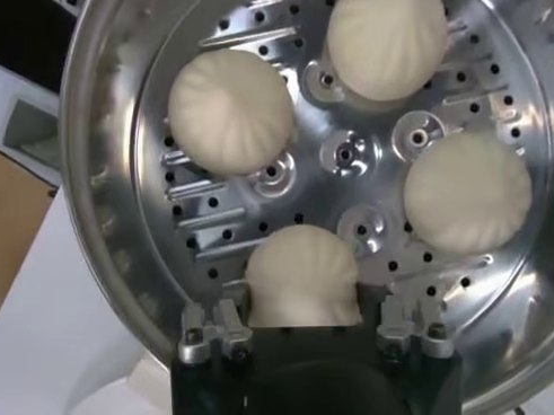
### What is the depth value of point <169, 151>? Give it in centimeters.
approximately 25 cm

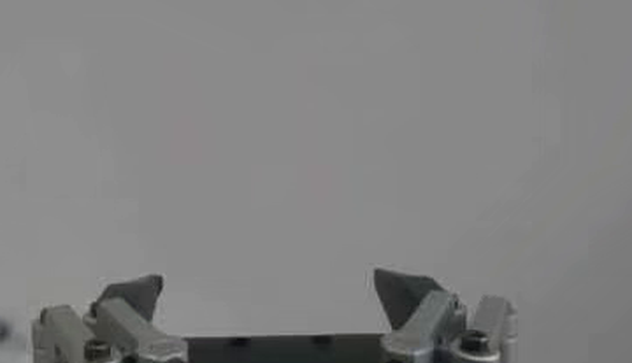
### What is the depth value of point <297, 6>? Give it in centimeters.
approximately 39 cm

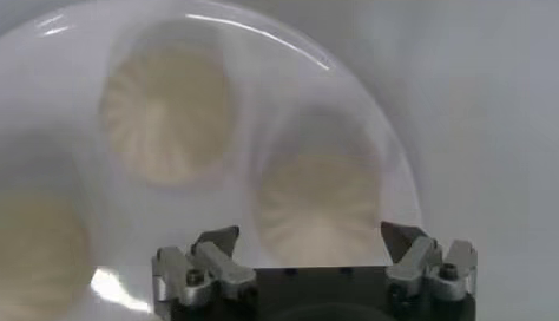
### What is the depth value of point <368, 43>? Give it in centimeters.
approximately 28 cm

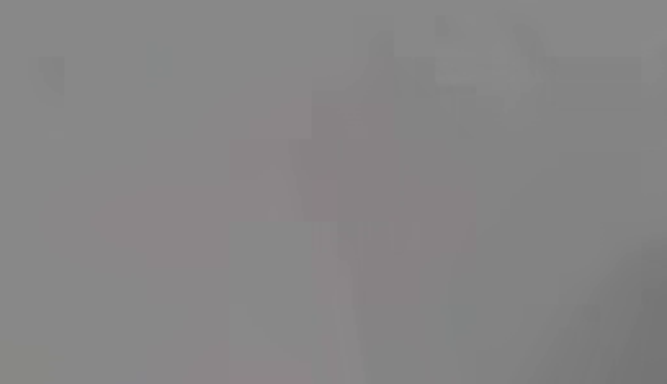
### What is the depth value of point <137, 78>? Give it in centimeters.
approximately 58 cm

